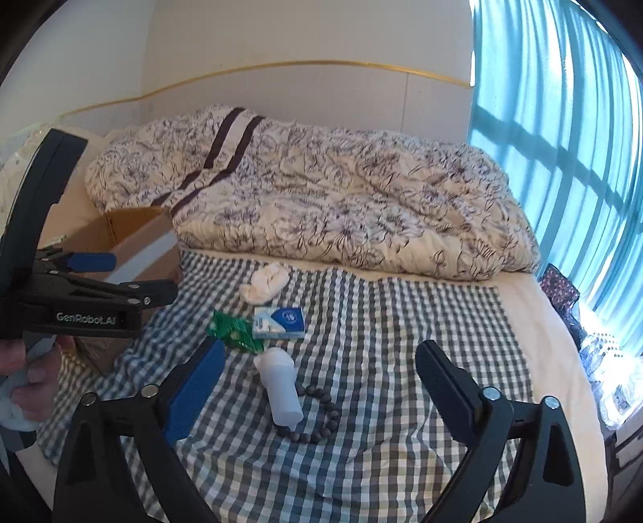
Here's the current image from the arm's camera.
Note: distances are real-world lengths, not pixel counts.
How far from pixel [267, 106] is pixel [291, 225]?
91.5 cm.

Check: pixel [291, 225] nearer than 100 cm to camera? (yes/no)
Yes.

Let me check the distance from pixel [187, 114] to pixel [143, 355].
100.7 cm.

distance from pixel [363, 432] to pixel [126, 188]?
96.6 cm.

